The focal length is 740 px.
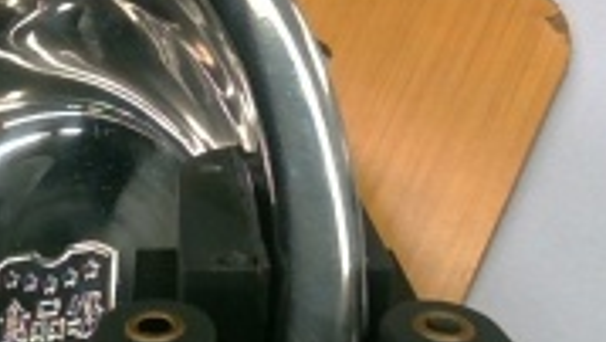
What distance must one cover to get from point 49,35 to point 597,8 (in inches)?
3.88

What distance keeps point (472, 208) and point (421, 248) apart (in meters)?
0.01

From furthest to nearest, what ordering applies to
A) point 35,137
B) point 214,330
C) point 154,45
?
1. point 35,137
2. point 154,45
3. point 214,330

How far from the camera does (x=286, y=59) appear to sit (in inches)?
3.26

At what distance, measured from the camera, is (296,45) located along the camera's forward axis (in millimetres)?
83

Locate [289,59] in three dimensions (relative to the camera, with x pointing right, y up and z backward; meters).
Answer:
(-0.002, 0.012, -0.083)

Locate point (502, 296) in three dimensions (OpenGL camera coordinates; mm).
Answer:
(31, -20, -121)

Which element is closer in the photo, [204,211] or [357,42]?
[204,211]

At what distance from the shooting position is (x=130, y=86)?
12.9 cm

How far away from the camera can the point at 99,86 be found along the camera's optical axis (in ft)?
0.44

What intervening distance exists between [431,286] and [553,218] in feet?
0.07

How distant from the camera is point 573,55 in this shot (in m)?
0.13

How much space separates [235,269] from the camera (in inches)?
2.92

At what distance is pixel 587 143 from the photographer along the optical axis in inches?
4.98

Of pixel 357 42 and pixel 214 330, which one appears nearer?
pixel 214 330

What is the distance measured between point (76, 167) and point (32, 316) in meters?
0.03

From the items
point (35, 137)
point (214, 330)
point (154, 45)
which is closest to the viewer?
point (214, 330)

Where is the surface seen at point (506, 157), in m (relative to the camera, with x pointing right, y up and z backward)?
(0.032, 0.002, -0.126)

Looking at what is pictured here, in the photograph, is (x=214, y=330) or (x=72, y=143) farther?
(x=72, y=143)

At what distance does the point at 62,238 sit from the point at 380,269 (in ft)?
0.23

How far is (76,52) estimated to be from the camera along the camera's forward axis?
0.443ft

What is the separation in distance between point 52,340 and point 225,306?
0.201 feet

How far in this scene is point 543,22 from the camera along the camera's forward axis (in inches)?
5.20
